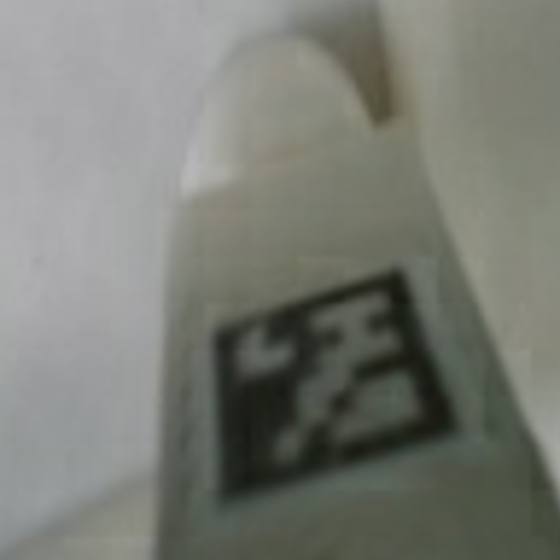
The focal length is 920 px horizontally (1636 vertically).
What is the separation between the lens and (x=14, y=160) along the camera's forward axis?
145 mm

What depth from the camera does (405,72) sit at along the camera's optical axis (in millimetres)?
135

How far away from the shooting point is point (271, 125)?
0.140m

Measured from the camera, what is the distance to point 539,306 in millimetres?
130

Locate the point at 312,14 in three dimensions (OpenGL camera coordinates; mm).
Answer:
(5, 24, -145)

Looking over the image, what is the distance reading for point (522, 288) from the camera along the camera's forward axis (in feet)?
0.424

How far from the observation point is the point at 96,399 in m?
0.154

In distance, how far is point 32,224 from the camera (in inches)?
5.78

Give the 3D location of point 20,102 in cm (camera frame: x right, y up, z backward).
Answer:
(-4.0, 1.6, -14.3)

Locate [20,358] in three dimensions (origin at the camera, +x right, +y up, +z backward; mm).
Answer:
(-42, -7, -151)

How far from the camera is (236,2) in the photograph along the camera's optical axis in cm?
14.3

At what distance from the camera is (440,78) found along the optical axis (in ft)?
0.400
